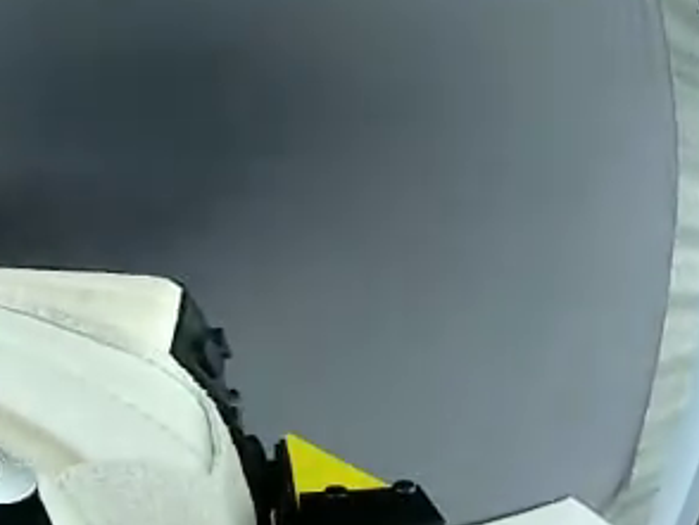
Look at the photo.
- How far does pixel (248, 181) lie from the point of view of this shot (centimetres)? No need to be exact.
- 33 cm
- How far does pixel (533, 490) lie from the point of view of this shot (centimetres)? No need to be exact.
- 46 cm
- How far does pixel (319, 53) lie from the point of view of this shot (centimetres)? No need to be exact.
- 34 cm
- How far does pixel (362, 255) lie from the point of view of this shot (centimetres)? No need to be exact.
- 36 cm
